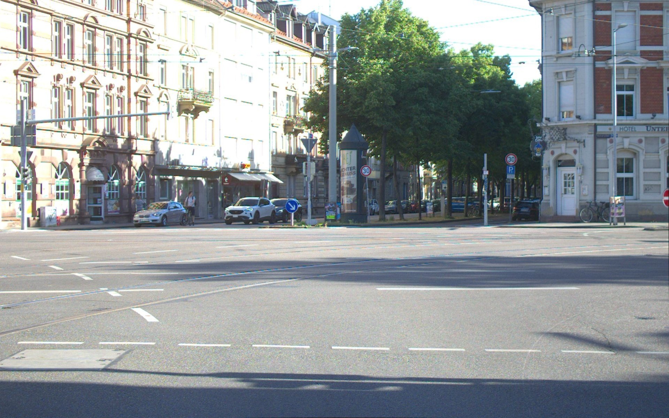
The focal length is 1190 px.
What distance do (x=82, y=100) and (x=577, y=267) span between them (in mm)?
49625

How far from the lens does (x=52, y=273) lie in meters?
19.4

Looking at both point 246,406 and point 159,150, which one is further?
point 159,150

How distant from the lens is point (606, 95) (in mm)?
57484

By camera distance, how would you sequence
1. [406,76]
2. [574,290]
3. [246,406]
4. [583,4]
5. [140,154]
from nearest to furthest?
[246,406] → [574,290] → [583,4] → [406,76] → [140,154]

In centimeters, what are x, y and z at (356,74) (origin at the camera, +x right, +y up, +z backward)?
(138, 742, -6863)

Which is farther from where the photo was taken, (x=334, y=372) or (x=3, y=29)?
(x=3, y=29)

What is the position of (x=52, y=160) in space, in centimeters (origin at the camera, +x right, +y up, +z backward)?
(-1481, 233, -6326)

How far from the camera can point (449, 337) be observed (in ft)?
38.8

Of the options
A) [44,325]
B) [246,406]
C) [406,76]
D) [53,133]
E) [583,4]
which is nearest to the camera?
[246,406]

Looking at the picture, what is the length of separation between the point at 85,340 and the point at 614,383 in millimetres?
4847

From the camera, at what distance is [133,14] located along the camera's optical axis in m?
72.6

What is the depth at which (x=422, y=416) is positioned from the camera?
311 inches

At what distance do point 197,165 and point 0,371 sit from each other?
230 feet

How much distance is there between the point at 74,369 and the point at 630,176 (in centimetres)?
5140

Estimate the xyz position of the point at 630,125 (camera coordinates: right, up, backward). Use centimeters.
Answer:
(1431, 377, -5731)

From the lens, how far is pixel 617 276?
1969cm

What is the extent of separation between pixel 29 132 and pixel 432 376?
171 feet

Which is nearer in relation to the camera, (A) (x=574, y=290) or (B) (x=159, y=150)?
(A) (x=574, y=290)

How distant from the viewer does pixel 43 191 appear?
62.9 m

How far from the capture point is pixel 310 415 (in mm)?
7894

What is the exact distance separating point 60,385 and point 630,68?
5217 centimetres

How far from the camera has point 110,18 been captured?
69.8 meters
